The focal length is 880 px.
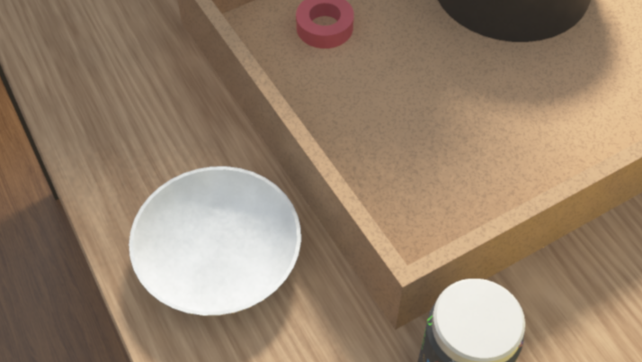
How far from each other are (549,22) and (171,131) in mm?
384

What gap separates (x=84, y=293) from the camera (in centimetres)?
177.3

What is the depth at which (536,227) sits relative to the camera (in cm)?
71.4

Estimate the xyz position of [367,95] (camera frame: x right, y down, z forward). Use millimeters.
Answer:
(45, -83, 852)

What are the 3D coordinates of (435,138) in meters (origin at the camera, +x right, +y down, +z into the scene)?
(0.107, -0.040, 0.823)

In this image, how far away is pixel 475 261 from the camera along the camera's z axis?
0.70 meters

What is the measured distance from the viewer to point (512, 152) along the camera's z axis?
81.4 centimetres

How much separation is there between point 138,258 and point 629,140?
45.8cm

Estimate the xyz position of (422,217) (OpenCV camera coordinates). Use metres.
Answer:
(0.088, 0.032, 0.774)

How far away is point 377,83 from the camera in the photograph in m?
0.86

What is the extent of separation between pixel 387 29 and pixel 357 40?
3.5 centimetres

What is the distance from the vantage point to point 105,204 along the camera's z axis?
0.78 meters

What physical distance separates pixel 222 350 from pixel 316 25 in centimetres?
34.5

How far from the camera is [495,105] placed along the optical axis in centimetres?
84.5

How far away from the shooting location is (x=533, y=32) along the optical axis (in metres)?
0.88

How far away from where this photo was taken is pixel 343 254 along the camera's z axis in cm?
75.3
